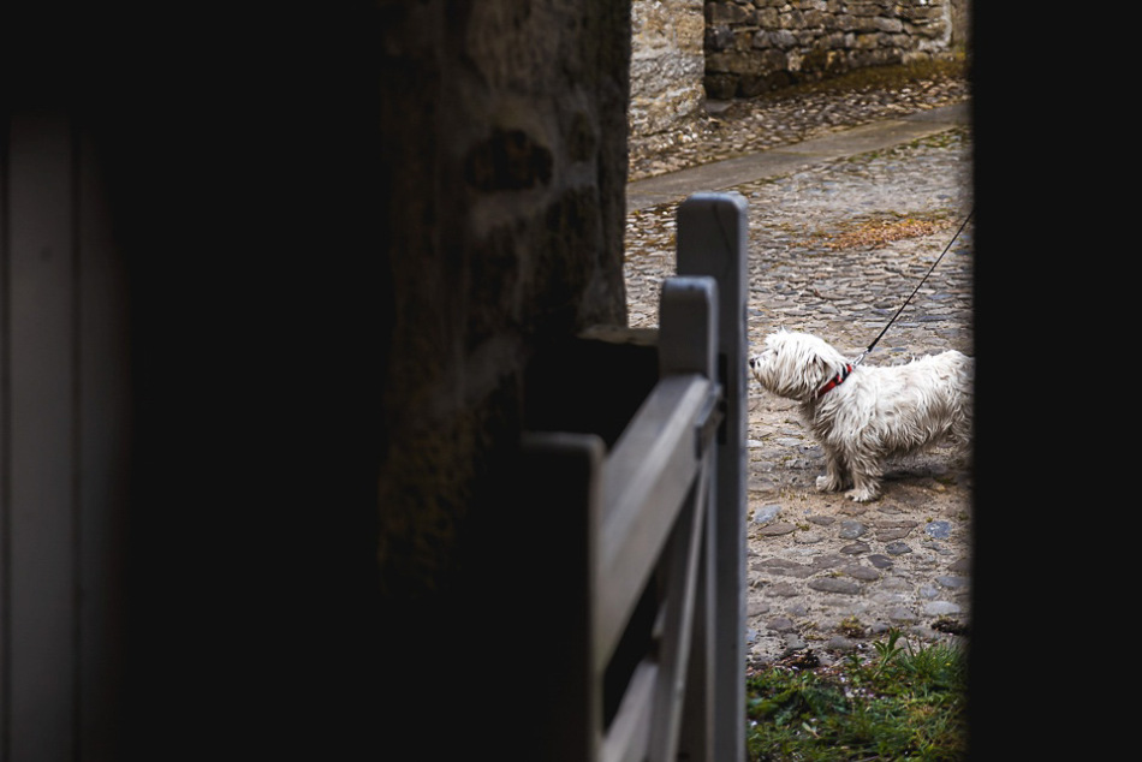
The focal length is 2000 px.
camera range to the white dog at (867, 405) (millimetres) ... 4930
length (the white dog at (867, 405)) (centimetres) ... 55
